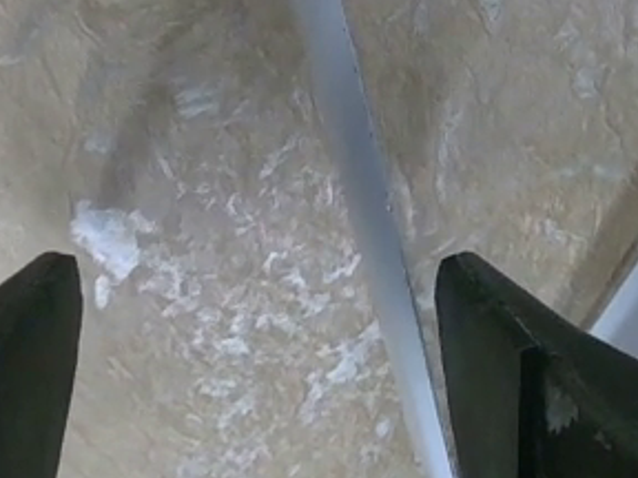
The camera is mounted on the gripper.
Give me the difference in range between pixel (180, 206) and pixel (554, 452), the first being farther. (Unit: cm)

6.7

Give me the difference in range between pixel (293, 377) and pixel (7, 437), the first being farther. (Unit: cm)

7.9

Using depth, how far is pixel (165, 224) from pixel (180, 206), in cm?

0.4

the depth at pixel (167, 209), in cm?

15.9

How far off is pixel (293, 377) from pixel (167, 209), in cm?

4.4

How far is pixel (165, 224) from me, looking through this camera, in cm?

16.0

what is distance of pixel (523, 131) to the camera
(Unit: cm)

16.1

